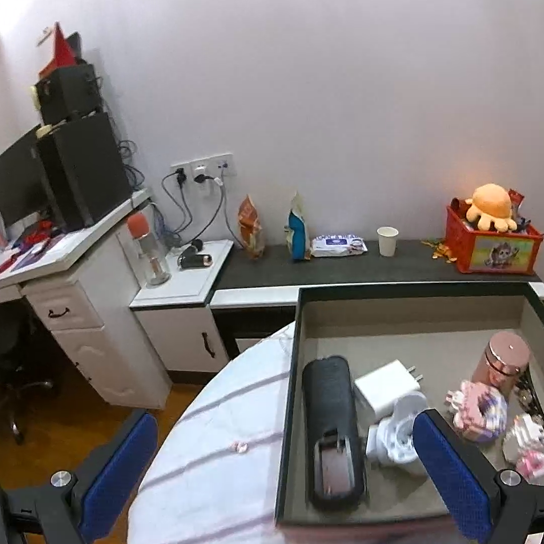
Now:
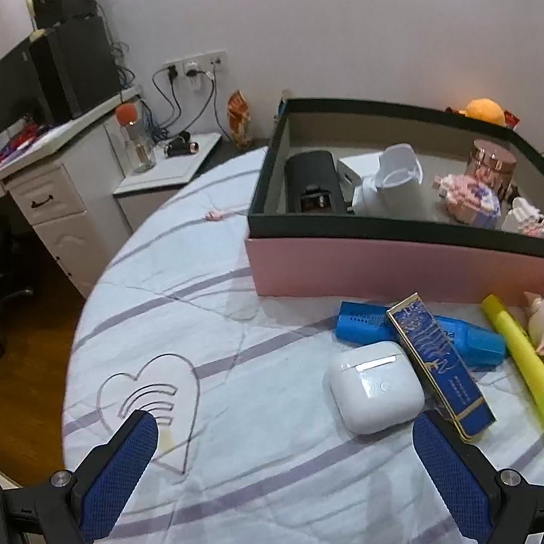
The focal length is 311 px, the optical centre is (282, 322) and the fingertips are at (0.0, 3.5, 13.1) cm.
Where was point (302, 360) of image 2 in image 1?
out of view
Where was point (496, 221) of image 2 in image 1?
[499, 434]
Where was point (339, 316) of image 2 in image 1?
out of view
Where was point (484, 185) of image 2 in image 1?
[494, 388]
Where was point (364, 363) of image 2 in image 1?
out of view
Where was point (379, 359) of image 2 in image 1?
out of view
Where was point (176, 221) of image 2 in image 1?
[204, 446]
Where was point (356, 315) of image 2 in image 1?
out of view
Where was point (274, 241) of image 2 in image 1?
[298, 528]
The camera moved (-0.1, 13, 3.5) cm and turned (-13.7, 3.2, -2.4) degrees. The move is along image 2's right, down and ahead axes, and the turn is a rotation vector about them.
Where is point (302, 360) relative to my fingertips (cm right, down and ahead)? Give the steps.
In image 1: out of view, so can't triangulate
Estimated depth ≈ 16.2 cm
Right of the camera = (x − centre x) × depth ÷ focal length = (302 − 282) × 16.2 ÷ 311 = 1.0 cm
Down from the camera = (y − centre y) × depth ÷ focal length = (360 − 322) × 16.2 ÷ 311 = 2.0 cm
From the fingertips = (right, down, depth) − fingertips = (1.0, 2.0, 16.2) − (0.0, 3.5, 13.1) = (1.0, -1.5, 3.1) cm
Would the fingertips close on that exact spot? no
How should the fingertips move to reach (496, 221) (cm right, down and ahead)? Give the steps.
In image 1: (499, 434)
Lens distortion: too large to triangulate
Estimated depth ≈ 19.4 cm
Right of the camera ≈ 17.1 cm
Down from the camera ≈ -8.0 cm
From the fingertips = (right, down, depth) − fingertips = (17.1, -8.0, 19.4) − (0.0, 3.5, 13.1) = (17.1, -11.5, 6.3) cm
Would the fingertips close on that exact spot? no
